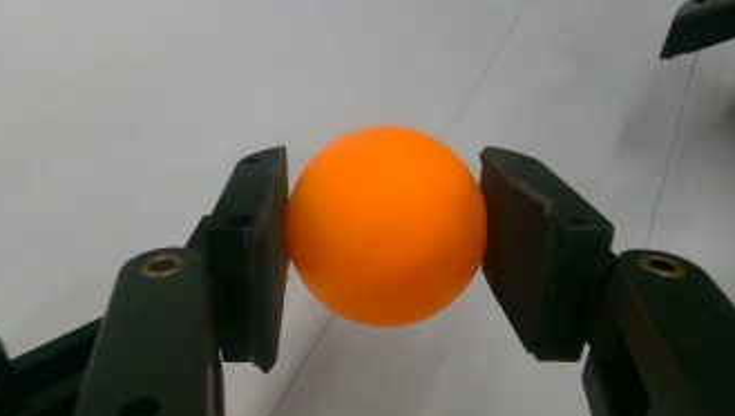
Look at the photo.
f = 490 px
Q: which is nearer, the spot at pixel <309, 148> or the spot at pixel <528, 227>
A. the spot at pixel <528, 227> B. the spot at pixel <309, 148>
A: A
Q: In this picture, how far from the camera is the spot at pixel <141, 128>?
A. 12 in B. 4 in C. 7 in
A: C
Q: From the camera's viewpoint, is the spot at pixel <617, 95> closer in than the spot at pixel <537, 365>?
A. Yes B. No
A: B
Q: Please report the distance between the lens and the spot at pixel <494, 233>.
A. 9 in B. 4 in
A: B
